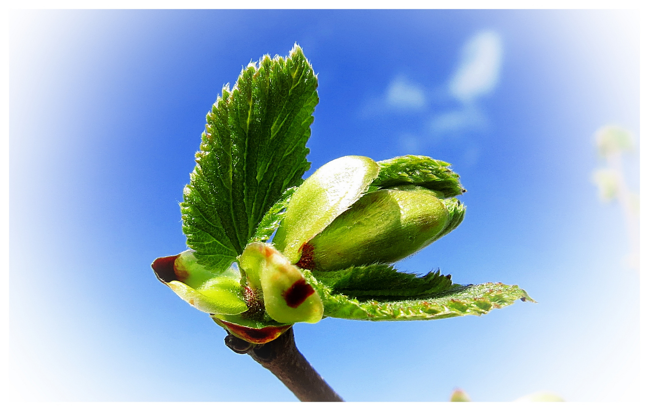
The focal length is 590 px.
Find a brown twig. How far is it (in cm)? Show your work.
Position in the image: (286, 366)
Edge pixels: (230, 334), (342, 400)
Size in pixels = sqrt((342 - 230)^2 + (400 - 334)^2) = 130 px
Physical size ≈ 1.1 cm
Depth = focal length * physical size / size in pixels = 590 * 1.1 / 130 = 5.0 cm
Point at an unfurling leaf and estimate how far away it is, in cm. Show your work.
Position in the image: (249, 156)
Edge pixels: (201, 261), (298, 47)
Size in pixels = sqrt((298 - 201)^2 + (261 - 47)^2) = 235 px
Physical size ≈ 1.9 cm
Depth = focal length * physical size / size in pixels = 590 * 1.9 / 235 = 4.8 cm
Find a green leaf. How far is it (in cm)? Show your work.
Position in the image: (419, 306)
Edge pixels: (326, 305), (532, 301)
Size in pixels = sqrt((532 - 326)^2 + (305 - 301)^2) = 206 px
Physical size ≈ 1.4 cm
Depth = focal length * physical size / size in pixels = 590 * 1.4 / 206 = 4.0 cm
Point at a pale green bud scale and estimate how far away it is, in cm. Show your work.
Position in the image: (378, 229)
Edge pixels: (298, 263), (443, 203)
Size in pixels = sqrt((443 - 298)^2 + (263 - 203)^2) = 157 px
Physical size ≈ 1.2 cm
Depth = focal length * physical size / size in pixels = 590 * 1.2 / 157 = 4.5 cm
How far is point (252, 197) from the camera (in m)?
0.050
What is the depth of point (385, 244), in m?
0.046
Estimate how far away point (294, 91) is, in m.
0.048
